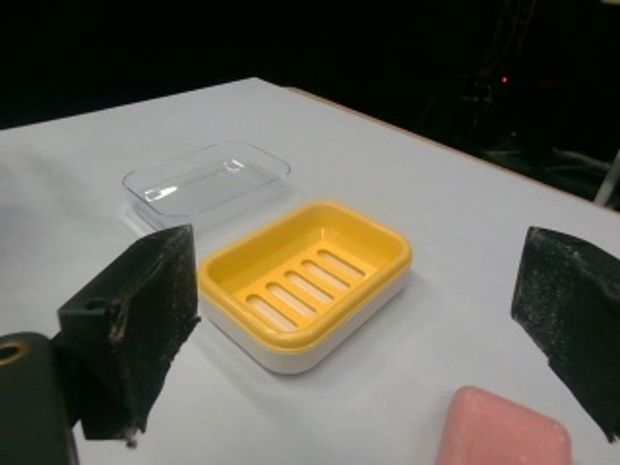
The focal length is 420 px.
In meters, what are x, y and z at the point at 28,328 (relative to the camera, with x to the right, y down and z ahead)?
(-0.176, 0.060, 0.263)

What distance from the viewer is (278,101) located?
62.2 cm

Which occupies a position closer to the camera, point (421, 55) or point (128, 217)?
point (128, 217)

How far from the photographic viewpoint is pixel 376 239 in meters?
0.30

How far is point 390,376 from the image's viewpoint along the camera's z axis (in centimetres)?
24.3

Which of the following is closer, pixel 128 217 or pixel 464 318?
pixel 464 318

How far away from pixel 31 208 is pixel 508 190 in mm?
455

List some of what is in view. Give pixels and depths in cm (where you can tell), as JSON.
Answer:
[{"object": "yellow soap dish", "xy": [307, 281], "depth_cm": 29.4}, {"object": "pink soap bar", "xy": [502, 433], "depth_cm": 18.7}, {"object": "clear plastic lid", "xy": [204, 181]}]

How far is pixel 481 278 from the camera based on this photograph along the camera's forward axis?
316mm

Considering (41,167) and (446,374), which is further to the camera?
(41,167)

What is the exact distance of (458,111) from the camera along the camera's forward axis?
5.712 feet

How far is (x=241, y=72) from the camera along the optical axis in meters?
1.19

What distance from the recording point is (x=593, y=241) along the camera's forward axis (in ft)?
1.18

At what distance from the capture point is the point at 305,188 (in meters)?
0.42

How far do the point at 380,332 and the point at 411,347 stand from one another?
2.1 centimetres

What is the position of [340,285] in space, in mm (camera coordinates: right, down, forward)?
(21, 37, 293)

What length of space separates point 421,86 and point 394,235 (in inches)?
63.73

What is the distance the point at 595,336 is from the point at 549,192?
1.351 feet
